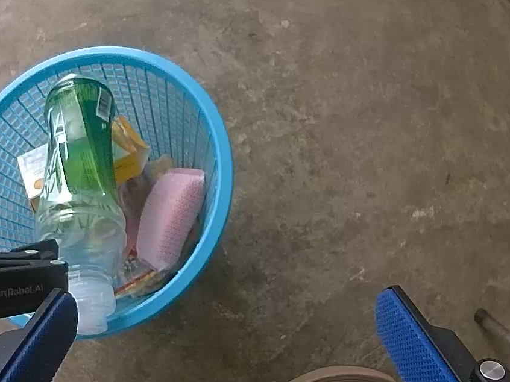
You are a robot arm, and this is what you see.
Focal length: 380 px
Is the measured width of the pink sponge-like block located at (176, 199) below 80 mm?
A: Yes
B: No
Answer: A: Yes
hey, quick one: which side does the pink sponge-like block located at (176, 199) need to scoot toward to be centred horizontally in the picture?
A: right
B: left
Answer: A: right
